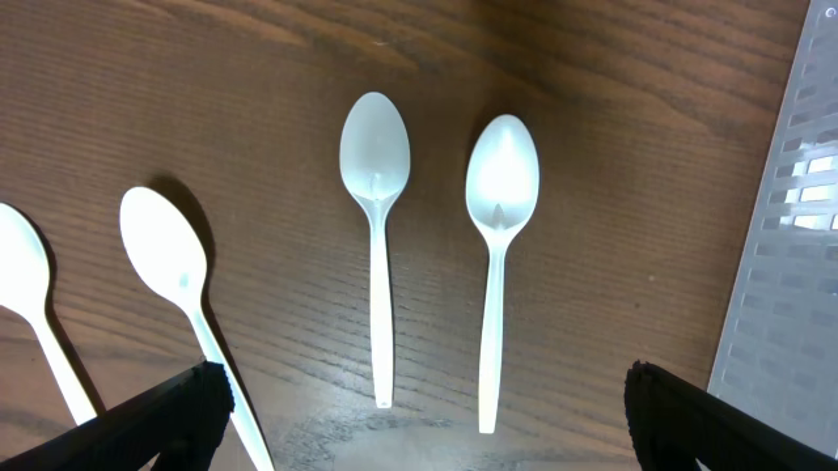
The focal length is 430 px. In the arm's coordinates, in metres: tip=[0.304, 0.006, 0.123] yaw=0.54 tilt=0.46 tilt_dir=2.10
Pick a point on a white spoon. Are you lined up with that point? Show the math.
White spoon: pixel (373, 138)
Where the gripper would land: (417, 298)
Error right in the picture ≈ -0.024 m
Error up in the picture ≈ 0.084 m
Picture right, in the arm's axes = (cos(yaw), sin(yaw)) = (cos(0.54), sin(0.54)) = (0.858, 0.514)
Picture up, in the arm's axes = (-sin(yaw), cos(yaw)) = (-0.514, 0.858)
Move = error right * picture right + error up * picture up = -0.024 * (0.858, 0.514) + 0.084 * (-0.514, 0.858) = (-0.064, 0.060) m
New position = tip + move = (0.304, 0.006) + (-0.064, 0.060) = (0.240, 0.066) m
Length of the move = sqrt((-0.064)^2 + 0.060^2) = 0.088 m
Lined up (within 0.02 m)? 0.088 >= 0.02, so no
